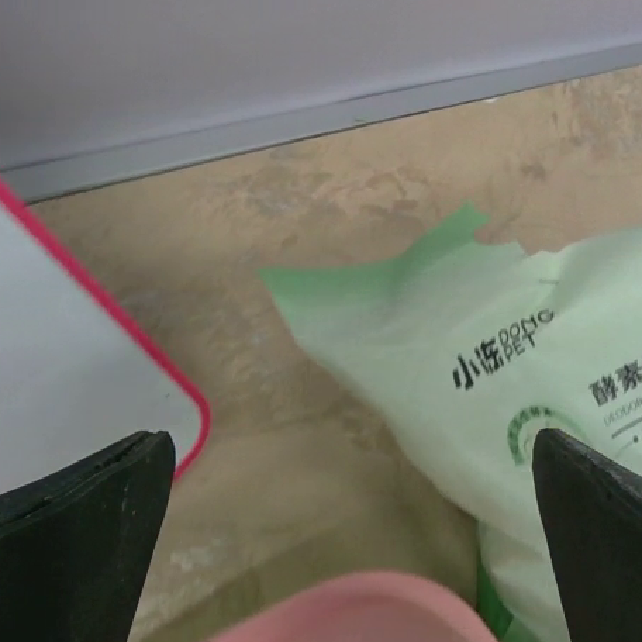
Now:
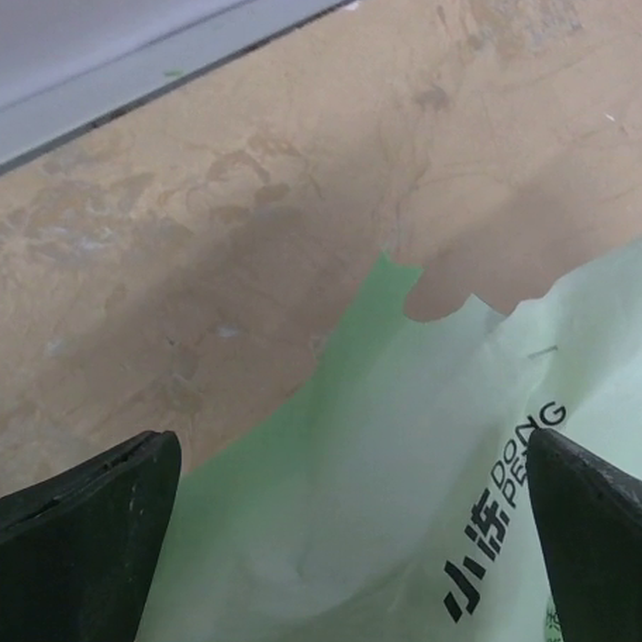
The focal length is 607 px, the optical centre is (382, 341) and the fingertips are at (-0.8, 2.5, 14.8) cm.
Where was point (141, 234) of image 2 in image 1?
[315, 208]
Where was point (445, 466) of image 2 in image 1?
[472, 321]
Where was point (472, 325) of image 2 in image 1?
[509, 255]
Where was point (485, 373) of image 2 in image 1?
[509, 281]
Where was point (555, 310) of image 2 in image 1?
[562, 261]
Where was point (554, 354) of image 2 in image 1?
[555, 286]
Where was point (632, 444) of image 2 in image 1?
[595, 351]
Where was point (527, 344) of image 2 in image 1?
[539, 274]
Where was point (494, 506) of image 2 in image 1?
[496, 351]
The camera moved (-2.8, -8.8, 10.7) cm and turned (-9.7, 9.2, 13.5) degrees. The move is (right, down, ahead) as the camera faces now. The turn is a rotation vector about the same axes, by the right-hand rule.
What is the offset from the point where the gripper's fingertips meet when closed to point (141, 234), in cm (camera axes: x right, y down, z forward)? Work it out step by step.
Match in image 1: (315, 208)
Lens distortion: small
Corrected for the turn = (315, 208) rotated by (9.7, -9.2, -13.5) degrees = (163, 122)
Shift in y = 122 - 234 = -112 px
Pixels from centre = 122 - 341 = -219 px
Depth = (focal length * move down - pixels from centre * move ahead) / shift = (607 * (-8.8) - (-219) * 10.7) / (-112) = (-5341.6 - (-2343.3)) / (-112) = -2998.3 / (-112) = 26.8 cm
Right of the camera = (x - centre x) * depth / focal length = (141 - 382) * 26.8 / 607 = -10.6 cm
Down from the camera = (y - centre y) * depth / focal length = (234 - 341) * 26.8 / 607 = -4.7 cm
From the fingertips = (right, down, depth) - fingertips = (-10.6, -4.7, 26.8) - (-0.8, 2.5, 14.8) = (-9.8, -7.2, 12.0) cm
Would the fingertips close on that exact spot? no
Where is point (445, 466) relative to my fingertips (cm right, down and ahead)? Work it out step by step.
Match in image 1: (472, 321)
Lens distortion: small
Corrected for the turn = (472, 321) rotated by (9.7, -9.2, -13.5) degrees = (356, 209)
Shift in y = 209 - 466 = -257 px
Pixels from centre = 209 - 341 = -132 px
Depth = (focal length * move down - pixels from centre * move ahead) / shift = (607 * (-8.8) - (-132) * 10.7) / (-257) = (-5341.6 - (-1412.4)) / (-257) = -3929.2 / (-257) = 15.3 cm
Right of the camera = (x - centre x) * depth / focal length = (445 - 382) * 15.3 / 607 = 1.6 cm
Down from the camera = (y - centre y) * depth / focal length = (466 - 341) * 15.3 / 607 = 3.2 cm
From the fingertips = (right, down, depth) - fingertips = (1.6, 3.2, 15.3) - (-0.8, 2.5, 14.8) = (2.4, 0.7, 0.5) cm
Would the fingertips close on that exact spot? maybe
